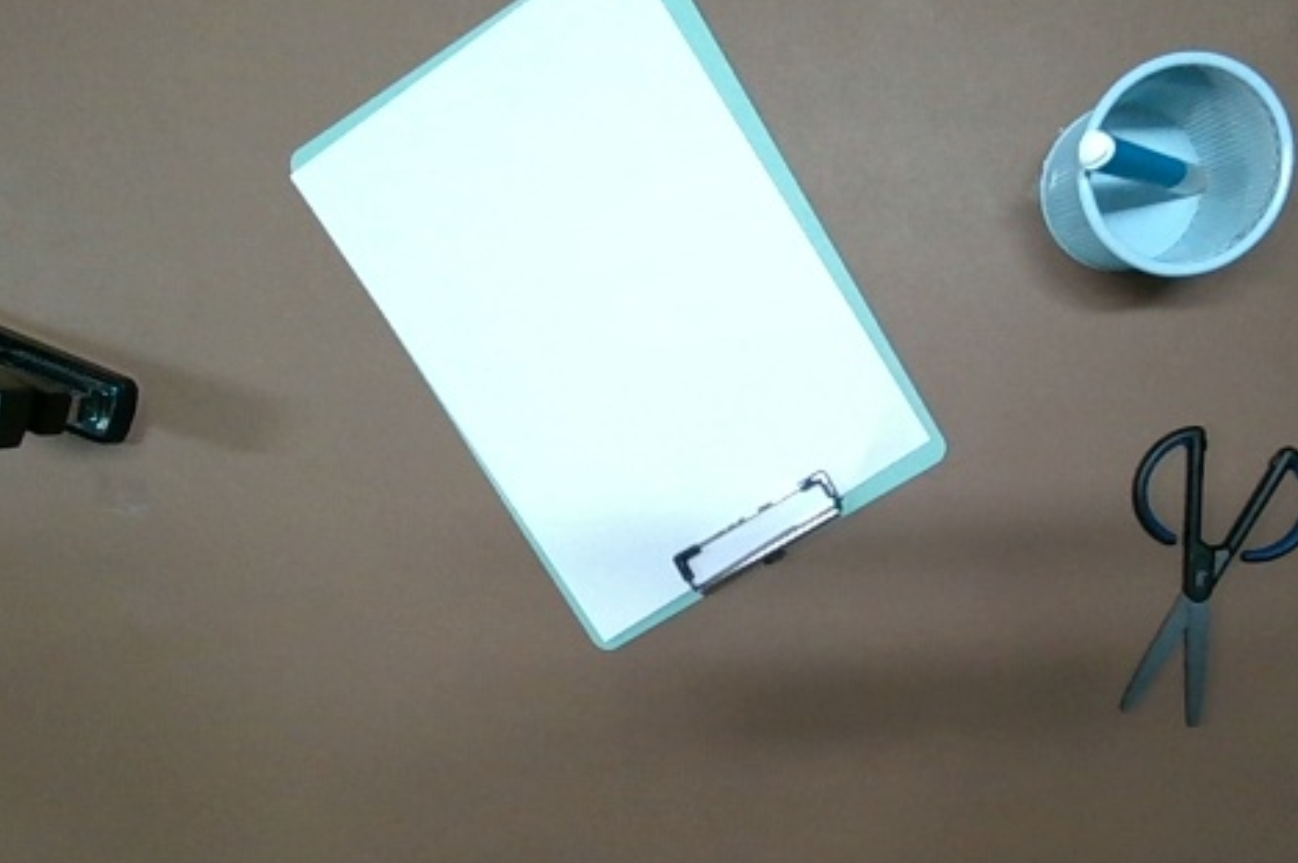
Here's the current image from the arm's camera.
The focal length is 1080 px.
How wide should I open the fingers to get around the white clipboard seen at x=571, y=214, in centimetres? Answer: around 22.1 centimetres
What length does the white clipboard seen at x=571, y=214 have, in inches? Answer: around 12.2 inches
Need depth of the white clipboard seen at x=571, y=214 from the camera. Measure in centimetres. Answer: around 55.5 centimetres
